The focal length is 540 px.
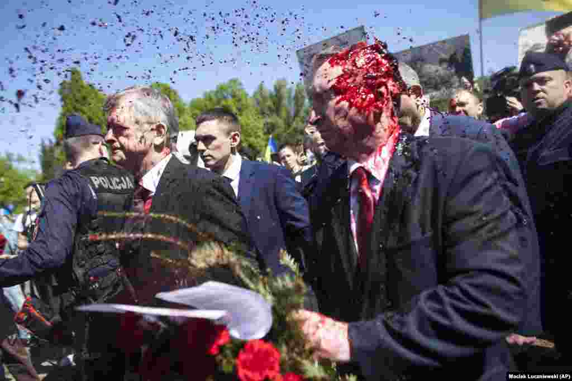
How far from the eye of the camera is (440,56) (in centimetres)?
393

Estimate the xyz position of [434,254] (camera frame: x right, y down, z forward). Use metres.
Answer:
(0.50, 0.21, 1.79)

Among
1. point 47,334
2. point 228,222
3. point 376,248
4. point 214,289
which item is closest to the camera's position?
point 214,289

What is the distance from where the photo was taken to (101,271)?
3992mm

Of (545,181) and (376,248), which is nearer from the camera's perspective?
(376,248)

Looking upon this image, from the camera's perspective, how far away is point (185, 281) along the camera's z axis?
71.7 inches

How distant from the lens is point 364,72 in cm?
202

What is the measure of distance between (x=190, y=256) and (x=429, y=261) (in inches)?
31.2

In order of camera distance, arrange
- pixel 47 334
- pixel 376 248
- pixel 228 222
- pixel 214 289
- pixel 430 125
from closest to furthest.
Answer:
pixel 214 289 → pixel 376 248 → pixel 228 222 → pixel 430 125 → pixel 47 334

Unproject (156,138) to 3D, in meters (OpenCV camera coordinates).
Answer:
(-0.78, -0.31, 3.24)

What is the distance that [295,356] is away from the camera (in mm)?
1539

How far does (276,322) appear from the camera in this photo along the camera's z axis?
5.19 feet

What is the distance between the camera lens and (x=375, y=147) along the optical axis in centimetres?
206

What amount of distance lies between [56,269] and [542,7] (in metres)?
4.28

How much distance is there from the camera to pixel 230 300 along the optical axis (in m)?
1.45

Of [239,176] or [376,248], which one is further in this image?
[239,176]

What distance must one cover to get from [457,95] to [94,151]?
3.69 meters

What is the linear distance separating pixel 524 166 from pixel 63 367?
511 centimetres

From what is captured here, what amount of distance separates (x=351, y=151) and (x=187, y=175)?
3.95 ft

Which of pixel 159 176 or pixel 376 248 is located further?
pixel 159 176

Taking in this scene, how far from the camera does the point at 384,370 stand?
1612mm

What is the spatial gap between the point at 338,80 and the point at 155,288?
3.53 ft

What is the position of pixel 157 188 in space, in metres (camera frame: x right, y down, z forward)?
(-0.70, -0.01, 2.92)
